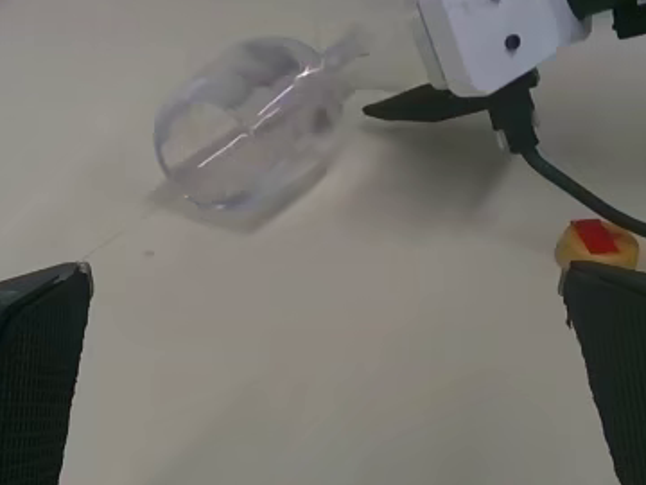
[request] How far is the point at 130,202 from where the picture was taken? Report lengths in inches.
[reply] Around 14.0 in.
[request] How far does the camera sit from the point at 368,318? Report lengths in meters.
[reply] 0.284 m or so.
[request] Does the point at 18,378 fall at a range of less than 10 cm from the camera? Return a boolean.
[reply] true
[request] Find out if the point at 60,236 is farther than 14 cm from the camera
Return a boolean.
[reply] true
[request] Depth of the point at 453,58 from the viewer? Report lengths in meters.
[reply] Maybe 0.264 m.
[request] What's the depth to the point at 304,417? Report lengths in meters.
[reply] 0.244 m.
